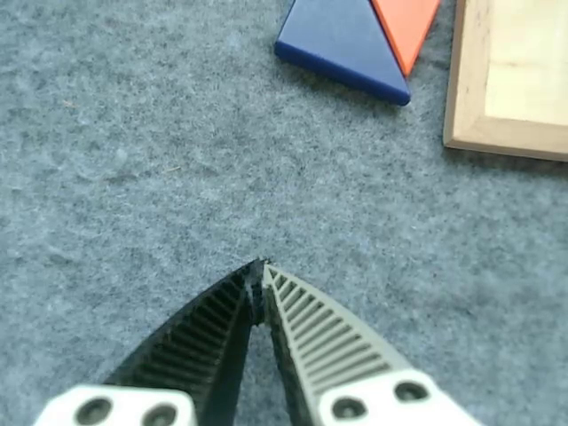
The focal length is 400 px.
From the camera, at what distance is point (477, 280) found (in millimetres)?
130

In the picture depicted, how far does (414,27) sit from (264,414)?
0.135 meters

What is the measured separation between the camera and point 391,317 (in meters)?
0.130

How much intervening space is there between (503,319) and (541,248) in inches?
1.04

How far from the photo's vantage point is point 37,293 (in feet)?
0.436

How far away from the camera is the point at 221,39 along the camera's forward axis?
5.65 inches

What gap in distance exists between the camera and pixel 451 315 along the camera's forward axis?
13.0 cm

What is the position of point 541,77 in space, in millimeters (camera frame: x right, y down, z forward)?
(85, -46, 132)

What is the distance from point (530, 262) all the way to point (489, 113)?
0.050 m

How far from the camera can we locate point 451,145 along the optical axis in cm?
13.3

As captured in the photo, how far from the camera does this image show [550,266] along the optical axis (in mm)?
130

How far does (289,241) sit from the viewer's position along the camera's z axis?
0.438 feet

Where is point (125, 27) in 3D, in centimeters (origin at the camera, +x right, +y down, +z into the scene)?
(-5.6, -6.7, 14.4)

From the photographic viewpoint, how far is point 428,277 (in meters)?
0.131

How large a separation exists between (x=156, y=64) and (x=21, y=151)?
0.182ft

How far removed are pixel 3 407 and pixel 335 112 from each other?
14.7cm

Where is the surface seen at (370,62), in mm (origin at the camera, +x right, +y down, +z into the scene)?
(29, -50, 130)

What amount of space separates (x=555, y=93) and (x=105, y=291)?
0.161 metres
